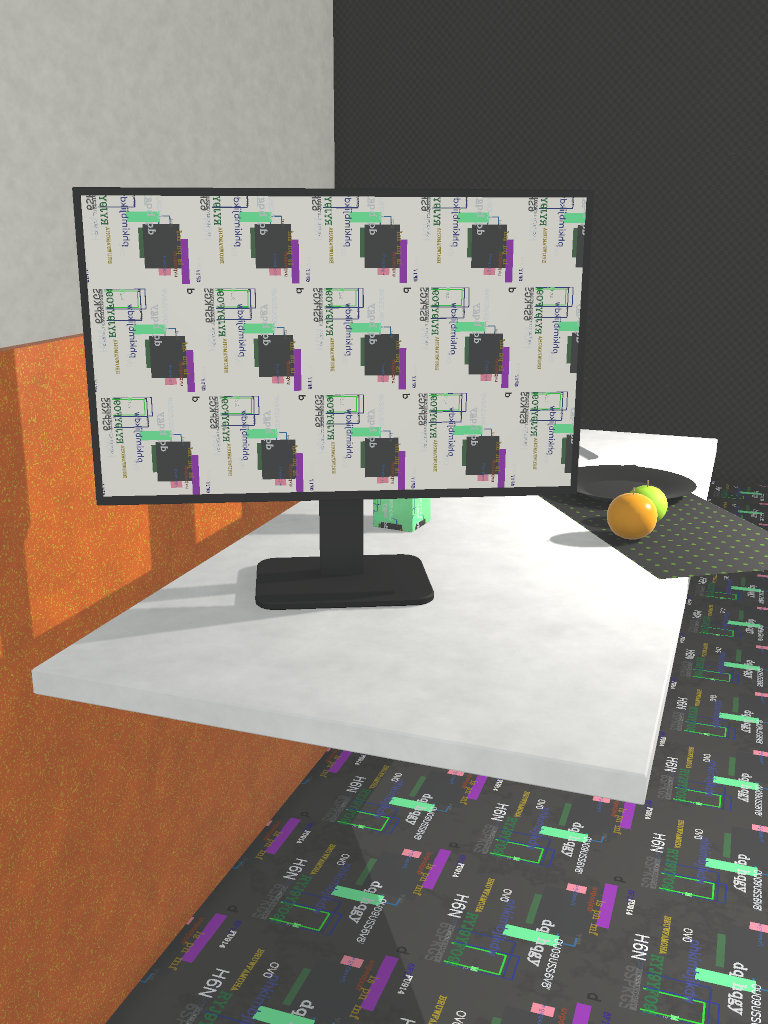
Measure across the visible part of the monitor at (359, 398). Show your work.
Actual span ≈ 60.0 cm
Edges: (88, 397), (581, 400)
Apparent span = √((581 - 88)² + (400 - 397)²) = 493 px
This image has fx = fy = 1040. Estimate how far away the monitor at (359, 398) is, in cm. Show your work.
Distance from the camera = focal length · actual span / apparent span = 1040 · 60.0 / 493 = 126.6 cm
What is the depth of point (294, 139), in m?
4.987
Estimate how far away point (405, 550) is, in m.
1.463
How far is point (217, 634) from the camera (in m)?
1.172
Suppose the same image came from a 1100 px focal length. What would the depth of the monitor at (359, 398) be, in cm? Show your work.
Distance from the camera = focal length · actual span / apparent span = 1100 · 60.0 / 493 = 133.9 cm
